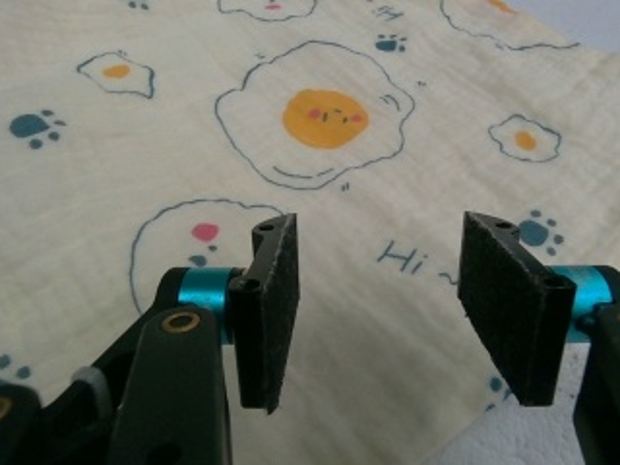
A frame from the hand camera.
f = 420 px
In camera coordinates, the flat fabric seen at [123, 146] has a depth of 16.8 cm.
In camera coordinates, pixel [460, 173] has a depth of 15.8 cm.
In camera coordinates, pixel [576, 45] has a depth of 20.3 cm.
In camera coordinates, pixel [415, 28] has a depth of 21.1 cm.
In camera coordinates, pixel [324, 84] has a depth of 18.7 cm.
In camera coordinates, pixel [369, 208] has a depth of 14.9 cm.
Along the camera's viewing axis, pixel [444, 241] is 14.1 cm out.
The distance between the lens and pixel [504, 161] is 16.1 cm.
